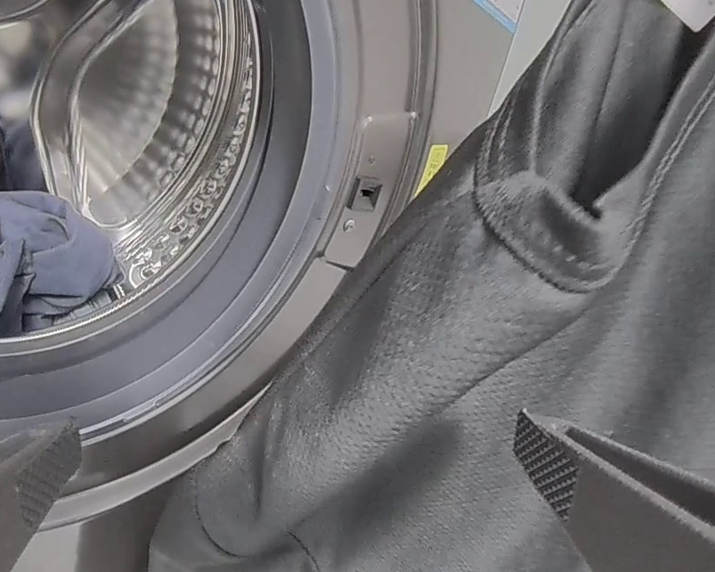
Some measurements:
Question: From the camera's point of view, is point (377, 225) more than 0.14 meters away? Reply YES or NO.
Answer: YES

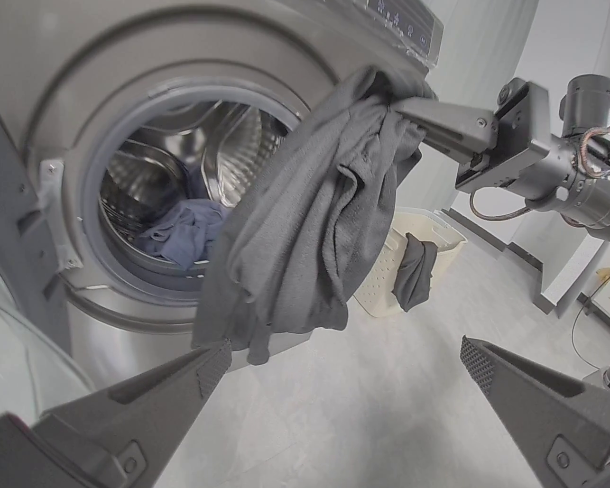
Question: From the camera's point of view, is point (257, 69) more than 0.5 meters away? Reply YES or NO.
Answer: NO

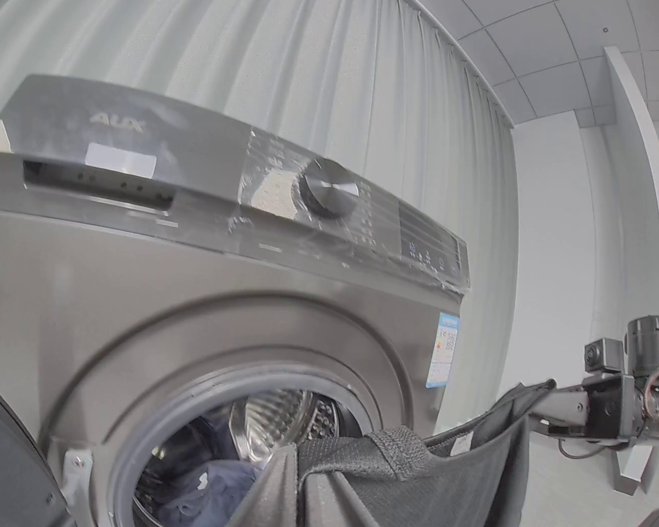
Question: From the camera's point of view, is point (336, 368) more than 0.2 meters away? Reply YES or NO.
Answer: YES

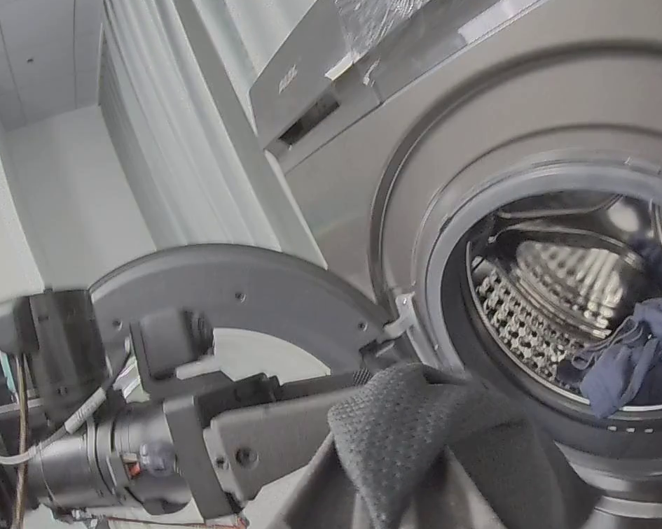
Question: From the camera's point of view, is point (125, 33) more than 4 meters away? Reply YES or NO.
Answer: NO

